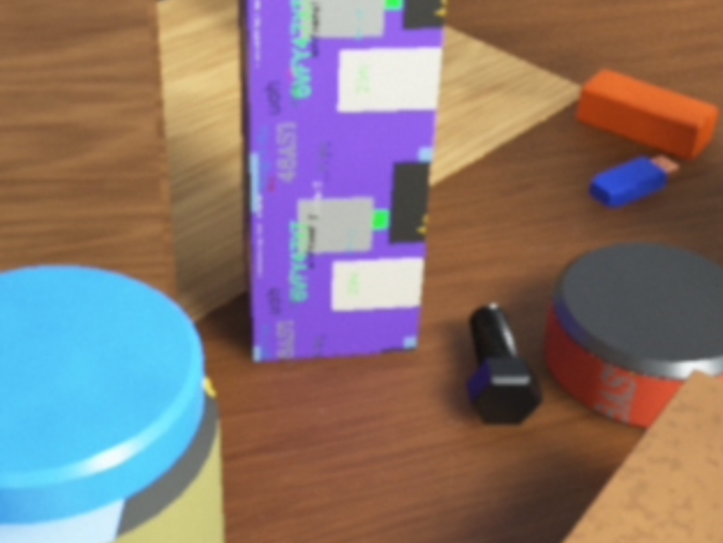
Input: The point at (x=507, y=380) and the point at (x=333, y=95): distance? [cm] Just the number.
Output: 12.5
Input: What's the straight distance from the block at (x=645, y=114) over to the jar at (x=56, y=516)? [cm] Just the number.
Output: 46.0
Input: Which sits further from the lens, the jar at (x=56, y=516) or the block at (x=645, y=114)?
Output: block
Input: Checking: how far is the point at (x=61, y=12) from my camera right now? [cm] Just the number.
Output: 31.1
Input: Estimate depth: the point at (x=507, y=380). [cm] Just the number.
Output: 46.7
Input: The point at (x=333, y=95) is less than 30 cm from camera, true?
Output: no
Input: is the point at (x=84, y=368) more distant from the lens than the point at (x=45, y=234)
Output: no
